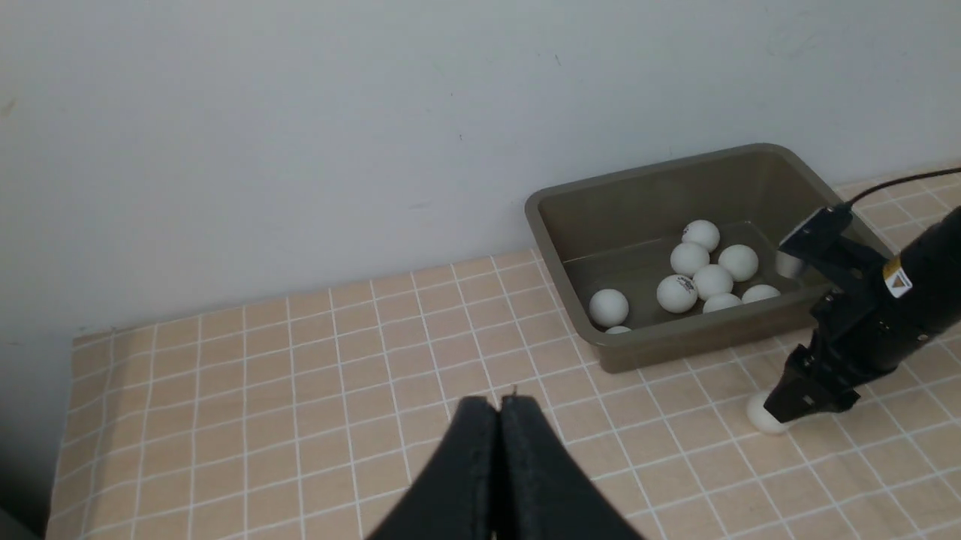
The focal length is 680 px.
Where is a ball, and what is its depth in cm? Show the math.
Position in the image: (676, 289)
Opposite edges: (656, 294), (697, 294)
Apparent span = 697 - 656 = 41 px
Actual span: about 4.0 cm
Depth = focal length * actual span / apparent span = 680 * 4.0 / 41 = 66.3 cm
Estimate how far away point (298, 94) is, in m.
0.621
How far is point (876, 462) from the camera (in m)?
0.592
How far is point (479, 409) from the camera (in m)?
0.108
